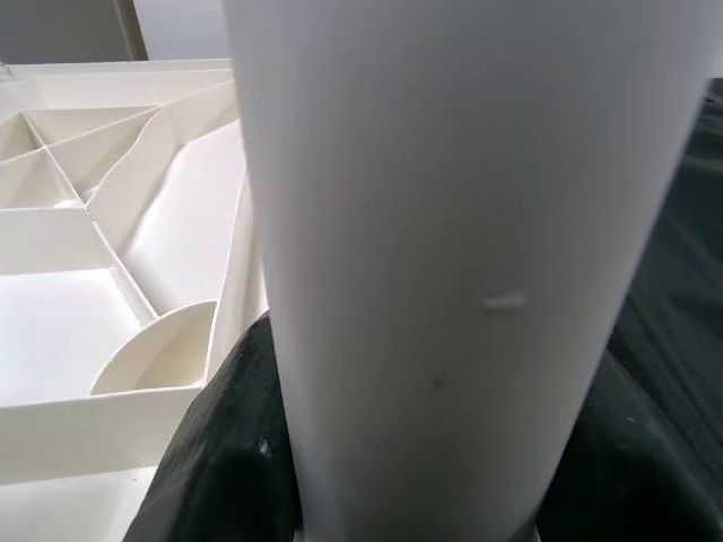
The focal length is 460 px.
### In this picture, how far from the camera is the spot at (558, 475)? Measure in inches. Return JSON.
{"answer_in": 2.3}

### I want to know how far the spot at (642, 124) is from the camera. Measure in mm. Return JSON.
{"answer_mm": 44}

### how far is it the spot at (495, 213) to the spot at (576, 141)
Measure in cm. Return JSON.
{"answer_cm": 1.0}

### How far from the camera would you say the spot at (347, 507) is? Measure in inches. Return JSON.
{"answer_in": 2.3}

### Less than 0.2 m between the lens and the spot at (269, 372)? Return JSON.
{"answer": true}

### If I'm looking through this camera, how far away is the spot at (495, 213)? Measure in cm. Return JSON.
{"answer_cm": 4.6}

